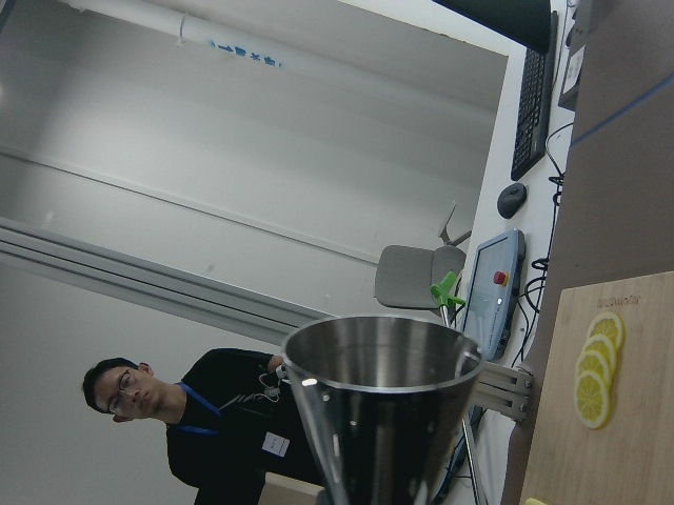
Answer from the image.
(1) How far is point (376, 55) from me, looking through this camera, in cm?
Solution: 242.3 cm.
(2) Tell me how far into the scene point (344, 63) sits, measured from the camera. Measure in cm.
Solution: 250.3 cm.
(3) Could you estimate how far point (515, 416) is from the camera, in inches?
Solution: 26.7 in.
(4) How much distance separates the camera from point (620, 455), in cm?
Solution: 46.7 cm.
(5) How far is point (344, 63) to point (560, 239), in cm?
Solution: 203.1 cm.
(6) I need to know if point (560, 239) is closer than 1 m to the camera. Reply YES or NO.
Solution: YES.
